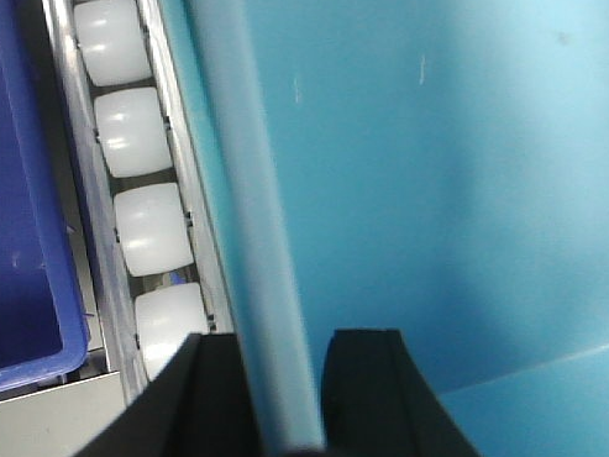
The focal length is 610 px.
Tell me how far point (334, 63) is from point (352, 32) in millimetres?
11

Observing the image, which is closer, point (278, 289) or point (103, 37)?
point (278, 289)

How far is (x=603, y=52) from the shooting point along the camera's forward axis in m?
0.206

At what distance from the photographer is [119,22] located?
241 mm

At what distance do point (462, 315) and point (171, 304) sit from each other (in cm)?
11.2

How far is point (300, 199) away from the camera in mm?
207

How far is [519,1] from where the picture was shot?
0.655 ft

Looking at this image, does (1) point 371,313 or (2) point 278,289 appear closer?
(2) point 278,289

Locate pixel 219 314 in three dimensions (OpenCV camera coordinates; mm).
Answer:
(-34, 35, 247)

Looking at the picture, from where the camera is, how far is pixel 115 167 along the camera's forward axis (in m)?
0.242

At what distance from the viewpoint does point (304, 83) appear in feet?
0.658

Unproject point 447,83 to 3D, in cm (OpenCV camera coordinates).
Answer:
(4.8, -4.9, 20.3)

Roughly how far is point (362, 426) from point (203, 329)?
6.72 inches

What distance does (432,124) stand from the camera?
205 millimetres

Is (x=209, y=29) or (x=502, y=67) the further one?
(x=502, y=67)

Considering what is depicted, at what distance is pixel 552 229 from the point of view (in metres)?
0.213

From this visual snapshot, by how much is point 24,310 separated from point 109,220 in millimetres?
333
